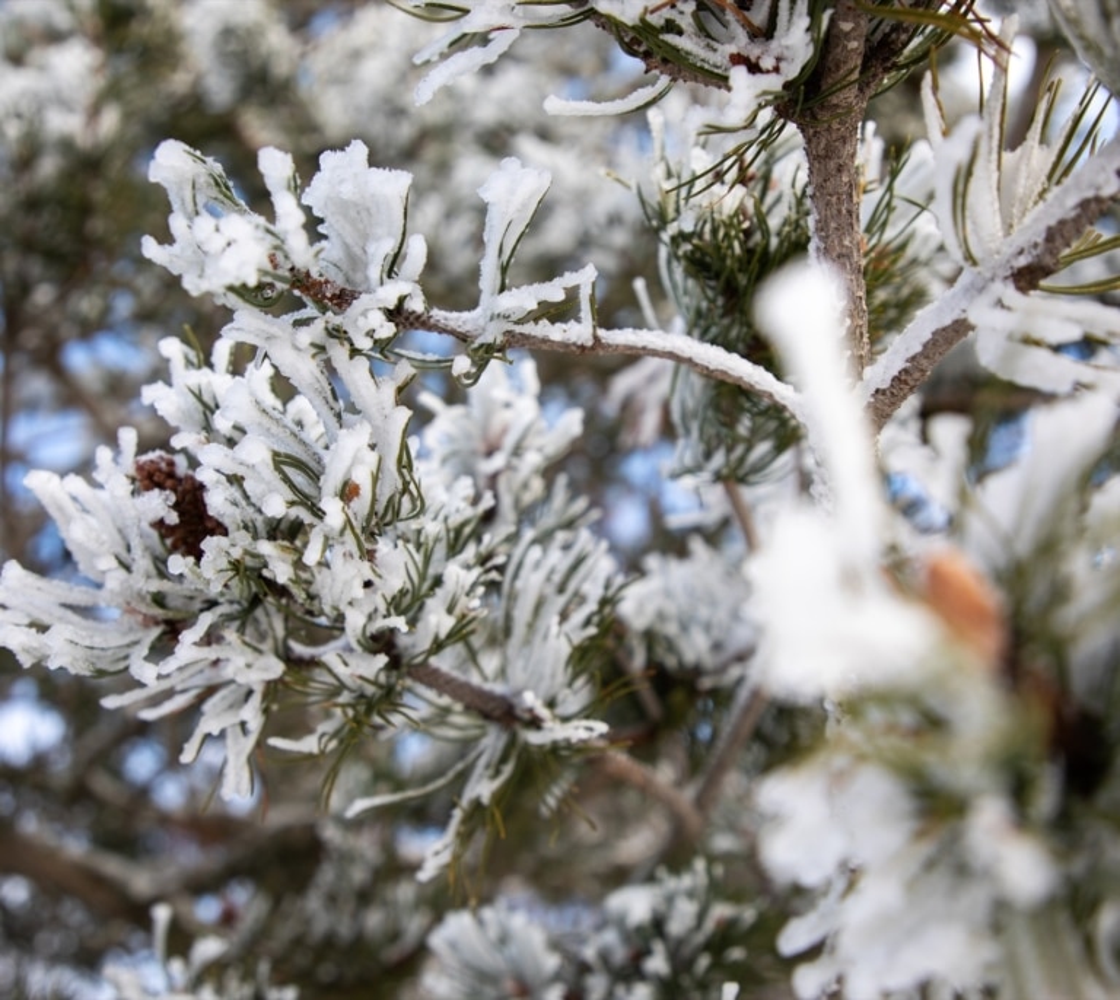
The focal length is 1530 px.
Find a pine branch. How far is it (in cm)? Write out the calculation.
Location: (620, 346)
Edge pixels: (393, 317), (795, 389)
Size in the image = sqrt((795 - 393)**2 + (389 - 317)**2) = 408 px
Real size ~ 12.1 cm
Depth = focal length * real size / size in the image = 1530 * 12.1 / 408 = 45.4 cm
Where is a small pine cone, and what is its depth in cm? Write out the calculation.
Location: (181, 505)
Edge pixels: (150, 455), (201, 554)
Size in the image = sqrt((201 - 150)**2 + (554 - 455)**2) = 111 px
Real size ~ 3.5 cm
Depth = focal length * real size / size in the image = 1530 * 3.5 / 111 = 48.2 cm
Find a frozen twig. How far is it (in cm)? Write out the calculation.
Location: (654, 789)
Edge pixels: (603, 754), (702, 827)
Size in the image = sqrt((702 - 603)**2 + (827 - 754)**2) = 123 px
Real size ~ 5.6 cm
Depth = focal length * real size / size in the image = 1530 * 5.6 / 123 = 69.7 cm
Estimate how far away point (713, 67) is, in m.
0.43
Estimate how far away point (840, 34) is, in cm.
42.8
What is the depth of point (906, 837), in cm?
33.0
